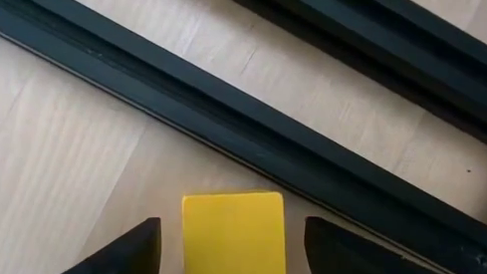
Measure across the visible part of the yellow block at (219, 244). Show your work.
Actual size ≈ 2.8 cm
Edges: (184, 246), (284, 241)
Size in pixels = √((284 − 184)² + (246 − 241)²) = 100 px
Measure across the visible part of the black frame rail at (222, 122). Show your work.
Actual size ≈ 2.0 cm
Edges: (210, 145), (239, 91)
Size in pixels = √((239 − 210)² + (145 − 91)²) = 61 px
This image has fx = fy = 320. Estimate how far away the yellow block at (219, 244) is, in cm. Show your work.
Depth = focal length × actual size / size in pixels = 320 × 2.8 / 100 = 9.0 cm
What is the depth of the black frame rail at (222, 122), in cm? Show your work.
Depth = focal length × actual size / size in pixels = 320 × 2.0 / 61 = 10.5 cm
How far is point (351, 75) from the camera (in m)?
0.128
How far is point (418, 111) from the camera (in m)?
0.130
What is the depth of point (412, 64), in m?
0.112
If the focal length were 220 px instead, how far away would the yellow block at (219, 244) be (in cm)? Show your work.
Depth = focal length × actual size / size in pixels = 220 × 2.8 / 100 = 6.2 cm
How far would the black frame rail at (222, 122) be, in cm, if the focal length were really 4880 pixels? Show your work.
Depth = focal length × actual size / size in pixels = 4880 × 2.0 / 61 = 160.0 cm
